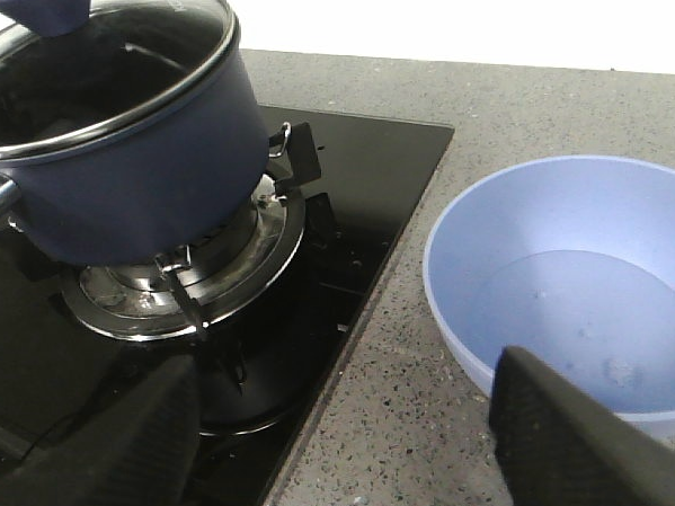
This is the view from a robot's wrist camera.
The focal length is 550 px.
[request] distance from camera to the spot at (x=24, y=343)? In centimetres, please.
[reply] 37.0 centimetres
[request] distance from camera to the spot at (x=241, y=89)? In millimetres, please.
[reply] 302 millimetres
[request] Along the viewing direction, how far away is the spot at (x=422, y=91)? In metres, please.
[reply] 0.484 metres
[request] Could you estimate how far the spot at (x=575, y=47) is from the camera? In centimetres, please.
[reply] 46.1 centimetres
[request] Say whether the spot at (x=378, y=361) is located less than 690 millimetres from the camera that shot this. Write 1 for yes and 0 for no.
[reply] 1
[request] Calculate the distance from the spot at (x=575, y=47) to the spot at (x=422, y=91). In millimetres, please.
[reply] 132 millimetres
